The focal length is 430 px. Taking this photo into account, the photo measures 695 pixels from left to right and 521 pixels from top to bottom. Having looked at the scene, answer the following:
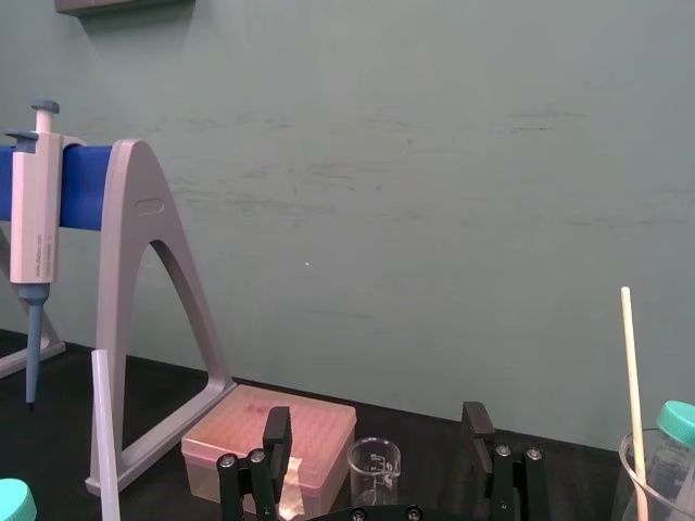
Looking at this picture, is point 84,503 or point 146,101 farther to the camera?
point 146,101

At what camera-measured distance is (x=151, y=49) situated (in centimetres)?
72.3

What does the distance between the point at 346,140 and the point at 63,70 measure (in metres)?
0.578

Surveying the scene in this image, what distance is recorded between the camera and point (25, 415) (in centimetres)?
43.6

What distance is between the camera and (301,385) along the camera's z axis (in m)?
0.825

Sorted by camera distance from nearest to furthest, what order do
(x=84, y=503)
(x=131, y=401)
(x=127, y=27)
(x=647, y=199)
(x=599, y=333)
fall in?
(x=84, y=503), (x=131, y=401), (x=647, y=199), (x=599, y=333), (x=127, y=27)

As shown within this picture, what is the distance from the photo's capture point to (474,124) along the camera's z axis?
0.594 metres

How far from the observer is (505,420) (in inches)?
27.54

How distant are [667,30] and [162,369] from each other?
2.375ft

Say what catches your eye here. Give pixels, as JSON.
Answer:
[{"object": "stirring rod", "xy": [104, 435]}]

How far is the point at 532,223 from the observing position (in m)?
0.603

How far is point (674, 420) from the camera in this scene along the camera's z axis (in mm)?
244

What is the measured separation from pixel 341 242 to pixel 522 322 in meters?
0.311

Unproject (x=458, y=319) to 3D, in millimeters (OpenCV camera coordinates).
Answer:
(170, 83, 681)

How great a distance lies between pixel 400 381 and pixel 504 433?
353mm

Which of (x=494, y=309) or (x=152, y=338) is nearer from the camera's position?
(x=494, y=309)

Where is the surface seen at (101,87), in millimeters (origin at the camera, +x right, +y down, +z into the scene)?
(-460, -332, 779)

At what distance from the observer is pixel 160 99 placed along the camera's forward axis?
74.6 centimetres
